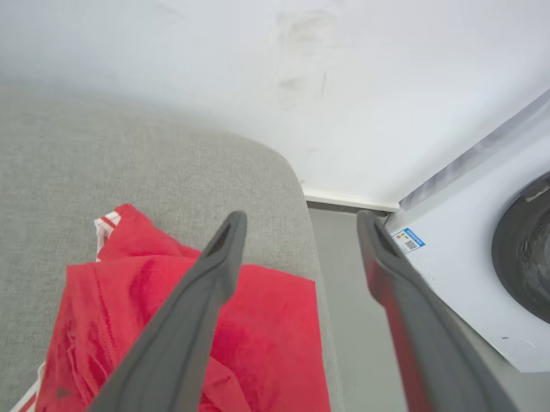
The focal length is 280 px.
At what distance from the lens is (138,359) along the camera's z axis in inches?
2.37

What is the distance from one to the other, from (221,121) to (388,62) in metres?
0.300

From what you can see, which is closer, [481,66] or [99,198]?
[99,198]

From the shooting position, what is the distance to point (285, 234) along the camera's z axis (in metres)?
0.328

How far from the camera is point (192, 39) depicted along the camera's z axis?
394 millimetres

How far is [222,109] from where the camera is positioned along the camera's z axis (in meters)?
0.491

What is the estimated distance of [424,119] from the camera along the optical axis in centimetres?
53.2

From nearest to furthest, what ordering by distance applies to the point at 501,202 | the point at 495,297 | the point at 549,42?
the point at 549,42
the point at 501,202
the point at 495,297

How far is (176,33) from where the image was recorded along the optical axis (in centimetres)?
38.7

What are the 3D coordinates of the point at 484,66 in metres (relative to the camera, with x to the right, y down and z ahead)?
(0.359, -0.242, 0.439)

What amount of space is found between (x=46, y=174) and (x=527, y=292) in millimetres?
955

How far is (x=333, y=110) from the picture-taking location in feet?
1.660

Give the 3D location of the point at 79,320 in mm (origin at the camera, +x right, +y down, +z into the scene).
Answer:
(-116, 68, 173)

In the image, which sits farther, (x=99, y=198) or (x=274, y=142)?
(x=274, y=142)

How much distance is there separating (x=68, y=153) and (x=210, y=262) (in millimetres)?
269

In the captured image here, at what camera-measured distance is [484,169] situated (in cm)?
54.3

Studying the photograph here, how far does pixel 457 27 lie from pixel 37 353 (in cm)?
60.1
